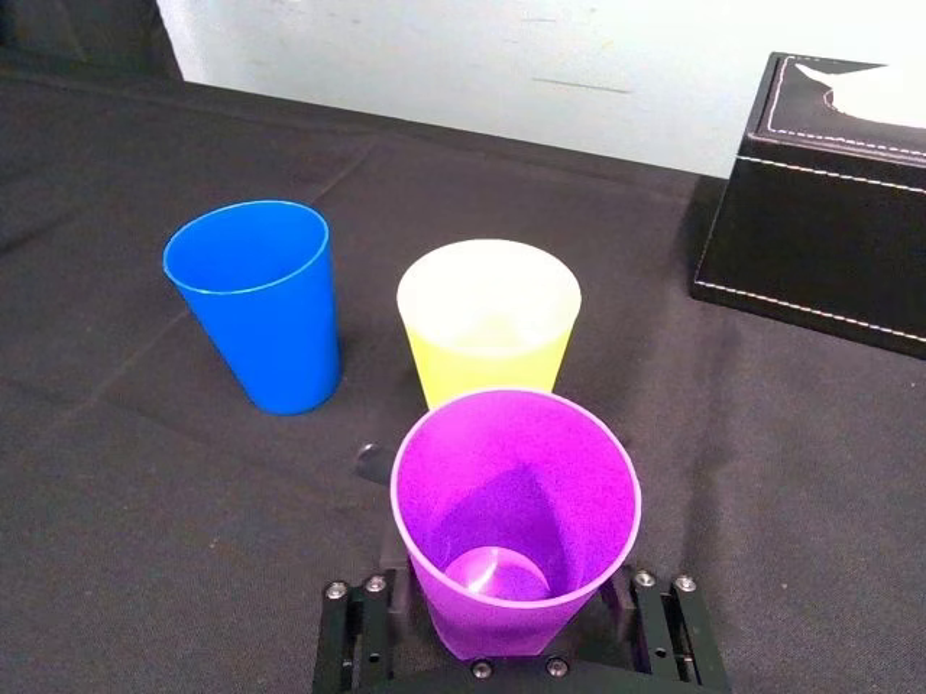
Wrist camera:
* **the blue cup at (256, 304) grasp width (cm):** 5
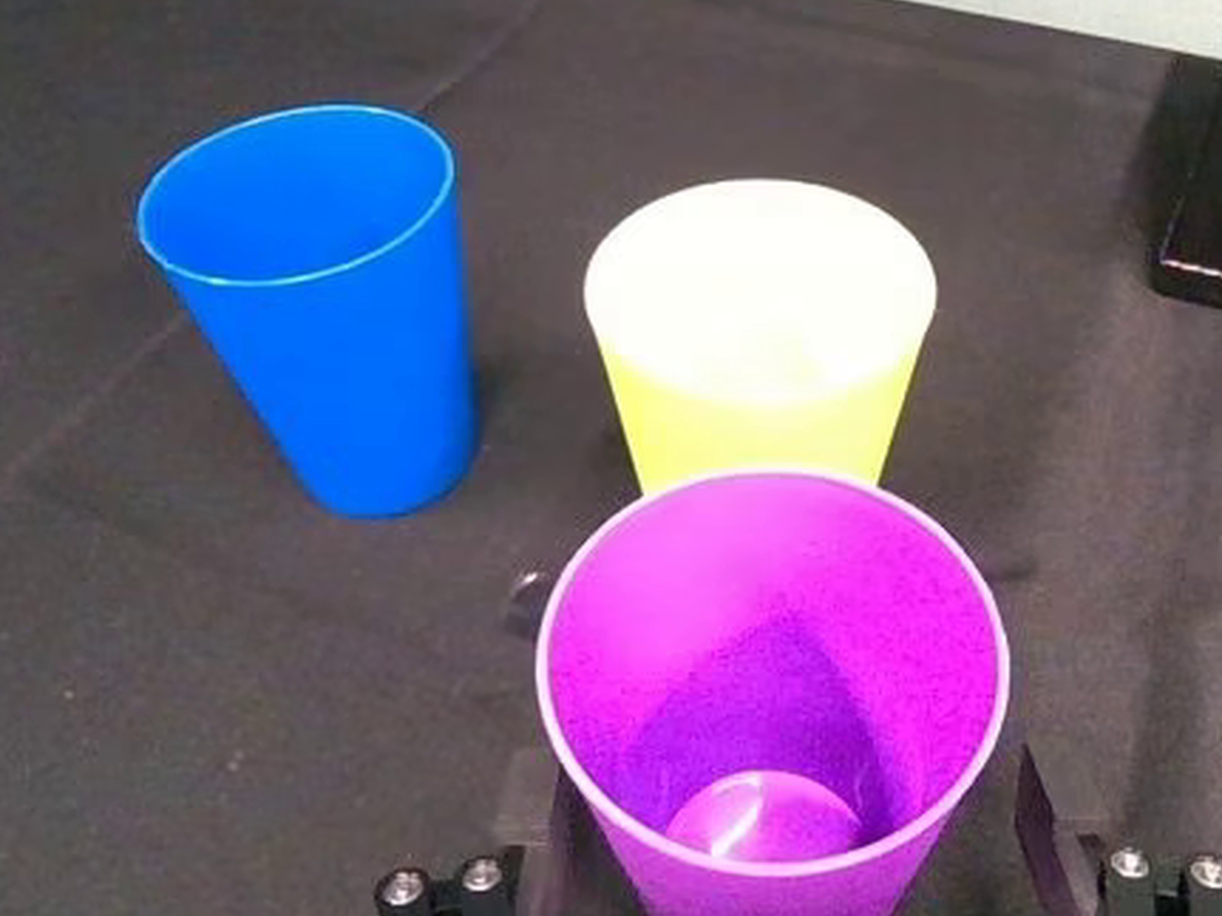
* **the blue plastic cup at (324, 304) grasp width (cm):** 6
